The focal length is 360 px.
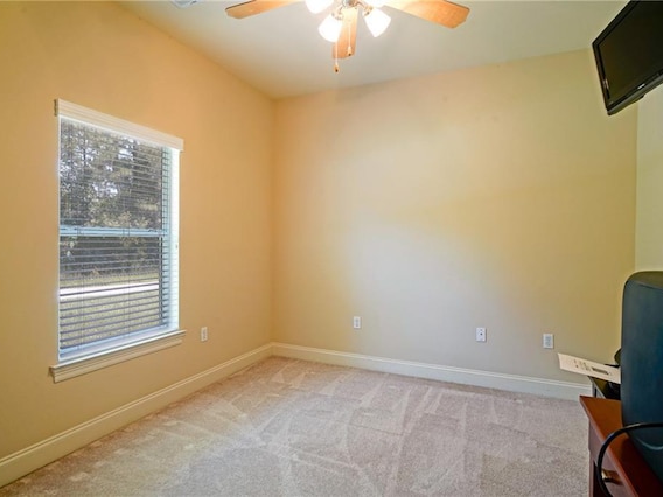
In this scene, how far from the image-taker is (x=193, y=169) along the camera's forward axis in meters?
2.91

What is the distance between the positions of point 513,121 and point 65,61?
319cm

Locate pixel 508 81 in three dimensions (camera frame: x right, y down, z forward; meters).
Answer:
(1.48, -1.40, 3.05)

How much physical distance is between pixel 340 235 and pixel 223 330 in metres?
1.44

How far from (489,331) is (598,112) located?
1906 mm

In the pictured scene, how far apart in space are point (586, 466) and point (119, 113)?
346cm

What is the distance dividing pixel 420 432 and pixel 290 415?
89cm

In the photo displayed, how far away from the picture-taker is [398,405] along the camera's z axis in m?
2.73

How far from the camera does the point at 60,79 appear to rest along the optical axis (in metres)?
2.03

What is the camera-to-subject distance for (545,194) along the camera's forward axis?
2951mm

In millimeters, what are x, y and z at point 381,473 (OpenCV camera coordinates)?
(261, 1188, 1917)

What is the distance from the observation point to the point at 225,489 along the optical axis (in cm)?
177

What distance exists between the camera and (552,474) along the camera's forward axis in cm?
192

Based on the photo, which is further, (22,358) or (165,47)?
(165,47)

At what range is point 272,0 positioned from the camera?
70.2 inches

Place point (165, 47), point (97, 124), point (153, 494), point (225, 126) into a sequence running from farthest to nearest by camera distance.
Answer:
point (225, 126), point (165, 47), point (97, 124), point (153, 494)

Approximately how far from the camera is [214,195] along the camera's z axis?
10.3ft

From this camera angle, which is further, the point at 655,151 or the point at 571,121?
the point at 571,121

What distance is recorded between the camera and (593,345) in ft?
9.25

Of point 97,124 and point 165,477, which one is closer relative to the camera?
point 165,477

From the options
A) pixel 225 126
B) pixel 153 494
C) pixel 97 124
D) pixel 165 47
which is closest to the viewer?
pixel 153 494

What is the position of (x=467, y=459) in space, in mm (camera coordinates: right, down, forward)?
(766, 1189, 2055)

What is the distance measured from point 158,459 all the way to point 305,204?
2546 mm
